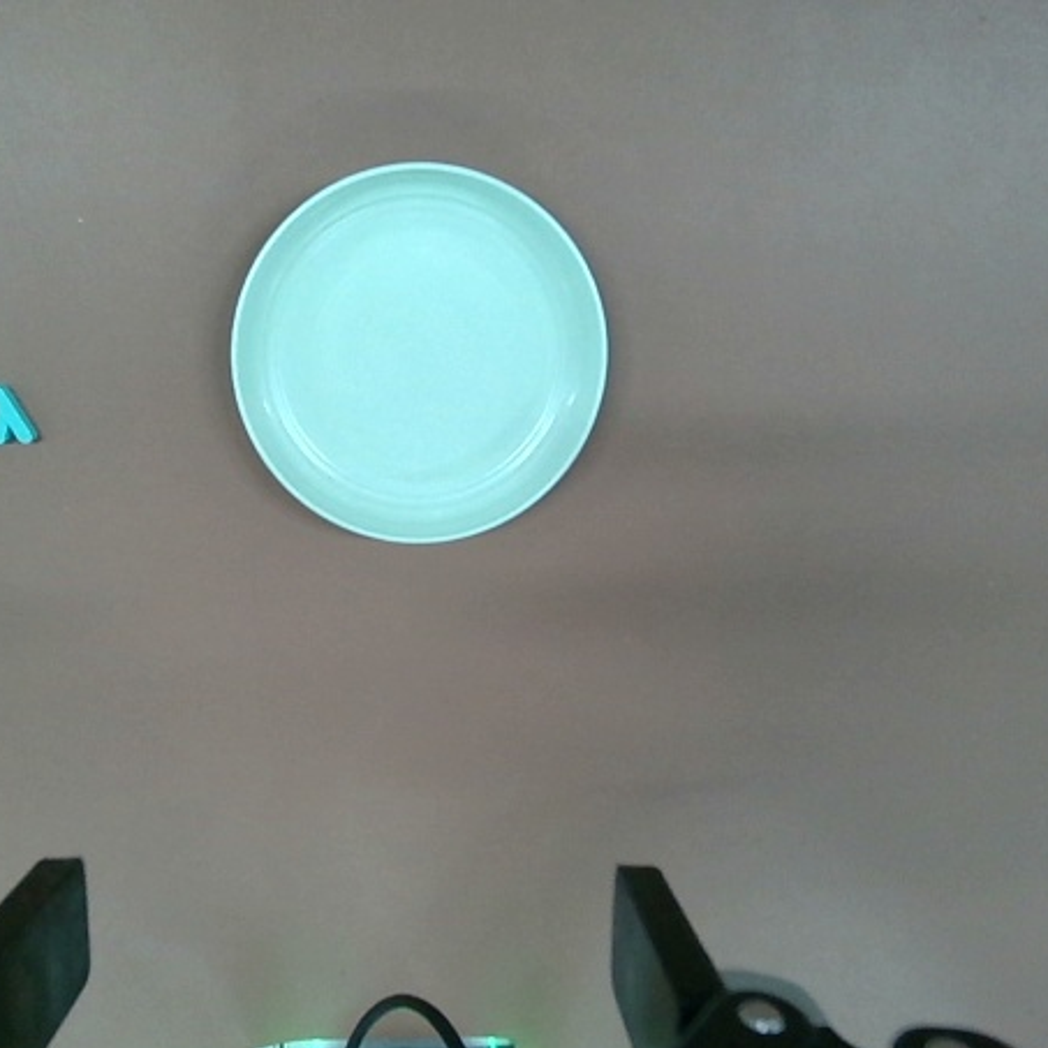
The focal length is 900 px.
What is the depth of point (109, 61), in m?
0.440
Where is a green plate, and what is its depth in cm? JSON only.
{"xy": [417, 352], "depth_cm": 49.0}
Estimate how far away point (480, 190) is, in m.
0.449
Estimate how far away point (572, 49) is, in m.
0.447
